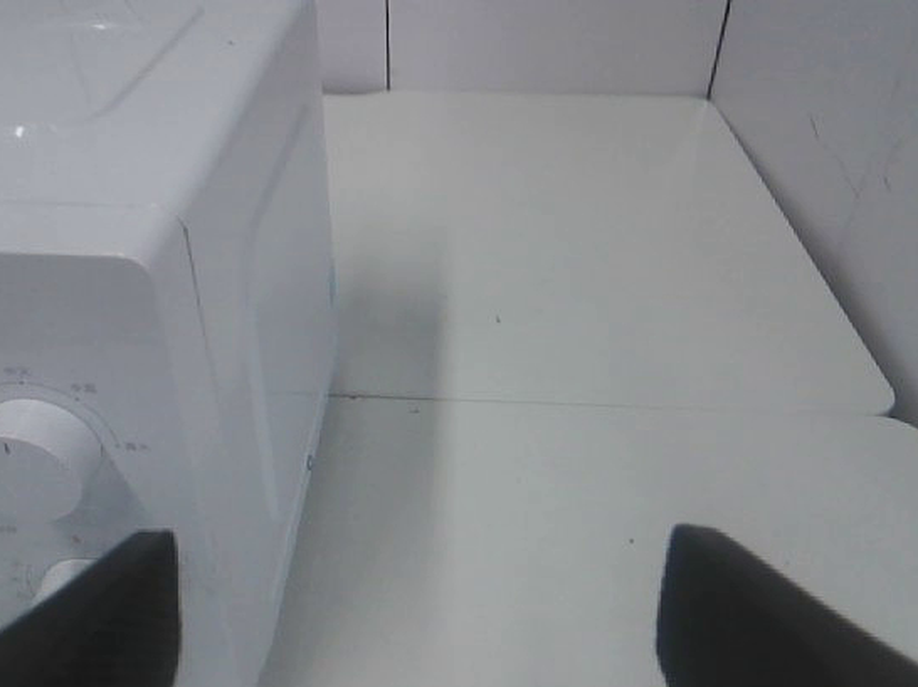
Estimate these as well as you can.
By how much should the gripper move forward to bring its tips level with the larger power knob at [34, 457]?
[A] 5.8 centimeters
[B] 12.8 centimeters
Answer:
B
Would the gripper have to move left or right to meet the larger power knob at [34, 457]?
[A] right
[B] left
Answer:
B
